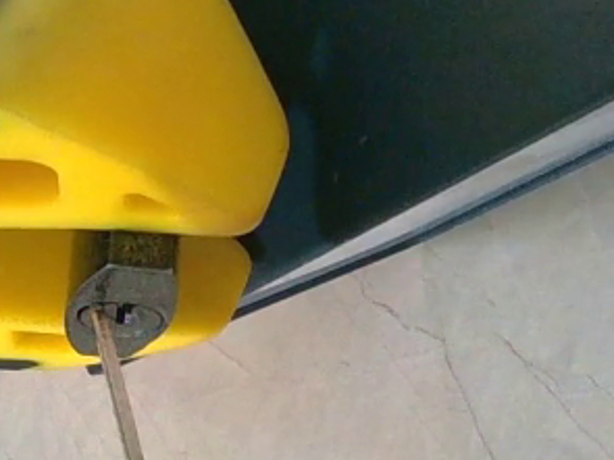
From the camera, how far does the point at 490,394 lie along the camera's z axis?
0.773 feet

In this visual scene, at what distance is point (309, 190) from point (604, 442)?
13.8cm

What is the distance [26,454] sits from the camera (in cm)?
34.8

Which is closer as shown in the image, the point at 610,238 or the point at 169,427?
the point at 610,238

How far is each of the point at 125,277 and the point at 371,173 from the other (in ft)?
0.11

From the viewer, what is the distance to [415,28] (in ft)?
0.31

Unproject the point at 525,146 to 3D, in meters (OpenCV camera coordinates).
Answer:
(0.022, -0.009, 0.091)

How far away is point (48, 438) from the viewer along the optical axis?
0.34 meters

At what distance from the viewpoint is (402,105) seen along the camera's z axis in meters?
0.10

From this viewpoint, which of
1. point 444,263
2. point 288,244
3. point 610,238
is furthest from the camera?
point 444,263

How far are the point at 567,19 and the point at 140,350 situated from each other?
6.4 centimetres

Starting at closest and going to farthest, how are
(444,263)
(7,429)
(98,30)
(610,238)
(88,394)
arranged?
(98,30)
(610,238)
(444,263)
(88,394)
(7,429)

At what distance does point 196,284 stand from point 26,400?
0.921ft

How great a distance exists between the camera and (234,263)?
4.74 inches

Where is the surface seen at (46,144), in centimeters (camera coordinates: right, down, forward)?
(-2.4, -0.8, 7.4)

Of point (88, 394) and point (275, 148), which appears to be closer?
point (275, 148)

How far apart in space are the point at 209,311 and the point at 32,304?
0.03m

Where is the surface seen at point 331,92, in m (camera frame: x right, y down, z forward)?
(0.003, -0.017, 0.104)

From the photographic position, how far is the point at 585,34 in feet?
0.27

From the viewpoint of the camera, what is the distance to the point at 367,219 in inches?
4.22

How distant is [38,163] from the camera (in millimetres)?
82

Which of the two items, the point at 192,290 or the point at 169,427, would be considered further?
the point at 169,427
